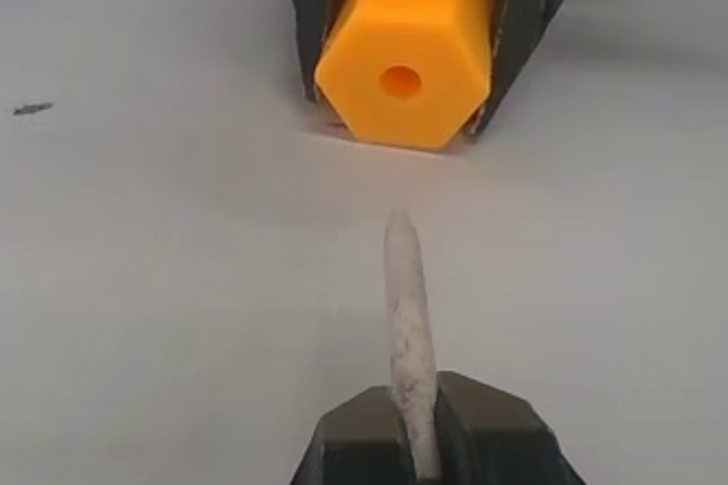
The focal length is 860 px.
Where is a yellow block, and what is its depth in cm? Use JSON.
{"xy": [408, 62], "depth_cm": 15.4}
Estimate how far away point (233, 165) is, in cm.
16.5
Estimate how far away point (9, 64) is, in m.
0.181
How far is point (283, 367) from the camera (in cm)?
13.9
